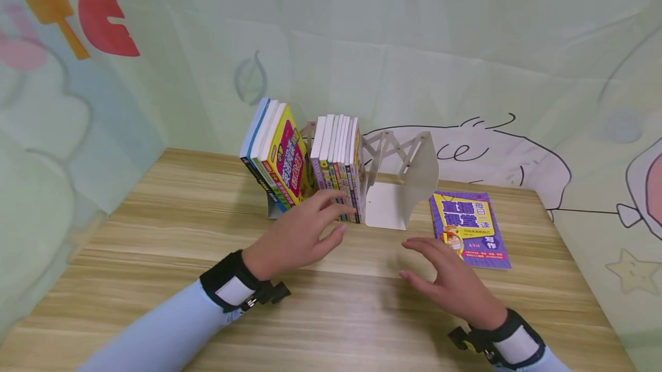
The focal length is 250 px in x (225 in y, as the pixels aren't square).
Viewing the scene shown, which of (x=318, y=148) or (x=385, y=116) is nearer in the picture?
(x=318, y=148)

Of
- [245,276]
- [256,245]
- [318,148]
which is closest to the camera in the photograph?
[245,276]

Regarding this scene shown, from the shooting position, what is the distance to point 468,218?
59.7 centimetres

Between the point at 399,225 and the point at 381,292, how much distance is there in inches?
6.67

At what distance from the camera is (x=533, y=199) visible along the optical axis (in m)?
0.677

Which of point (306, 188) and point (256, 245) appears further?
point (306, 188)

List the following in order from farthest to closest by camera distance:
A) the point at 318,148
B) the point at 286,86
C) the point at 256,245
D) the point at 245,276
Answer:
the point at 286,86
the point at 318,148
the point at 256,245
the point at 245,276

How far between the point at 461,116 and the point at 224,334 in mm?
620

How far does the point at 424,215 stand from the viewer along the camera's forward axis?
0.599 metres

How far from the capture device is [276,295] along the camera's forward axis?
351mm

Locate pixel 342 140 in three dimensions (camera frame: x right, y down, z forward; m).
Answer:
(0.002, -0.091, 0.450)

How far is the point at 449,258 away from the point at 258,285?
269mm

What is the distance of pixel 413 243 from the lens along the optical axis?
16.00 inches

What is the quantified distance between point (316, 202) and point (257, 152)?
120 mm

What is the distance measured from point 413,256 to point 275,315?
293 mm

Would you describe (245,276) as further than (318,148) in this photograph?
No

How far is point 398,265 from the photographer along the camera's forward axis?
51.8 centimetres

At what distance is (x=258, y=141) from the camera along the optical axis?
38.7 cm

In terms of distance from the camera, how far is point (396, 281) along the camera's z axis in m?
0.499

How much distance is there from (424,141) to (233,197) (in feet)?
1.427

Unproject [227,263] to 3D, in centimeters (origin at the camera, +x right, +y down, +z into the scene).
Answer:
(-14.0, 10.5, 31.0)

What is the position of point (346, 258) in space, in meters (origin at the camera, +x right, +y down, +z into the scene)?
(0.012, 0.163, 0.517)

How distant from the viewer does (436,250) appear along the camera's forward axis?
1.265ft
